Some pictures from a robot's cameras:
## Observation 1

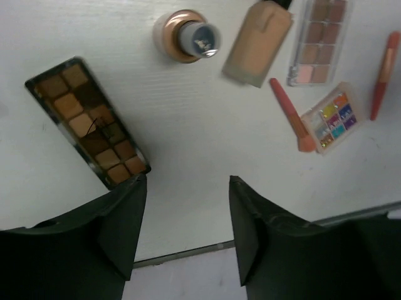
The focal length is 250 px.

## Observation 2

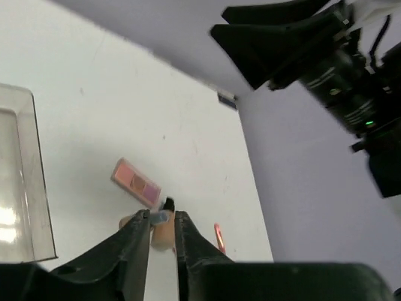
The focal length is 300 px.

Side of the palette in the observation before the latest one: left.
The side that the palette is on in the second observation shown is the left.
